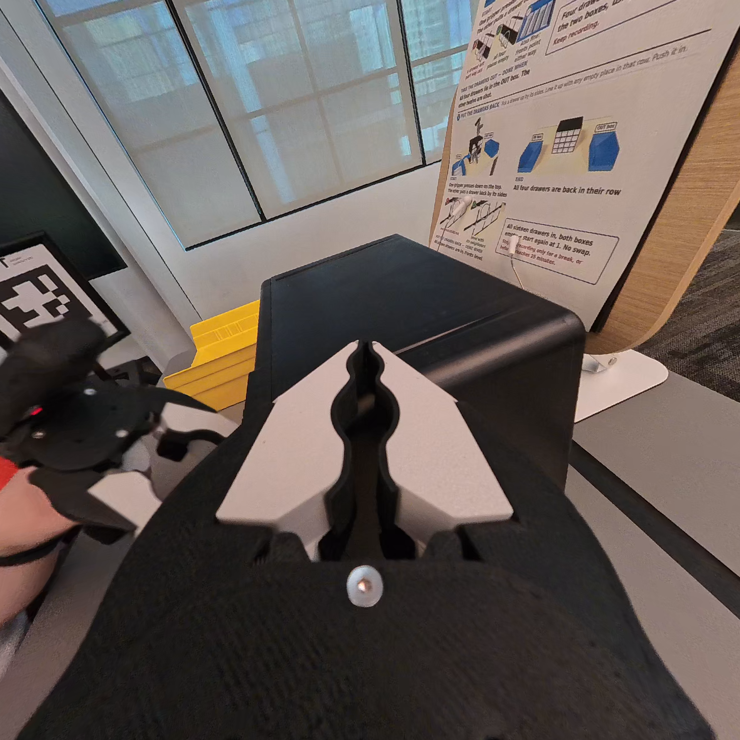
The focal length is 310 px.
the surface at (265, 353) vs the surface at (122, 287), which is further away -> The surface at (122, 287) is further.
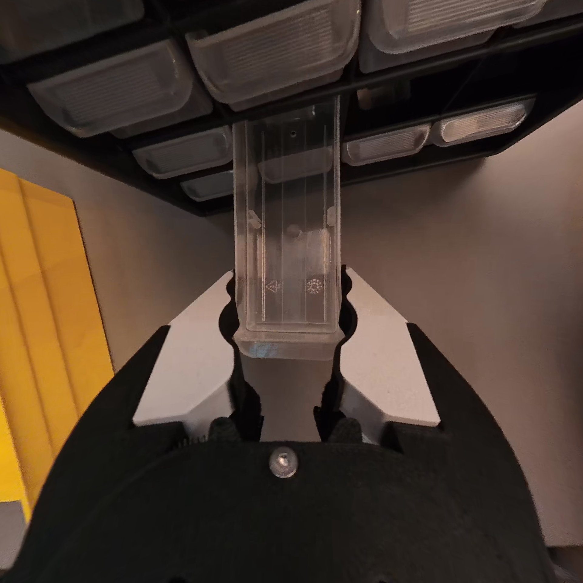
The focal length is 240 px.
the surface at (294, 369) vs the surface at (304, 17), which is further away -> The surface at (294, 369) is further.
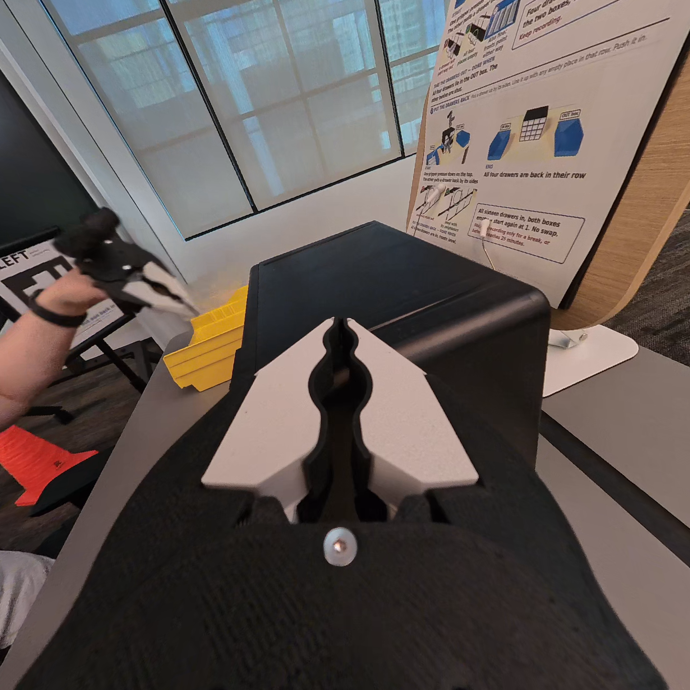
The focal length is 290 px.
the surface at (250, 452) vs the surface at (459, 279), which is further away -> The surface at (459, 279) is further.
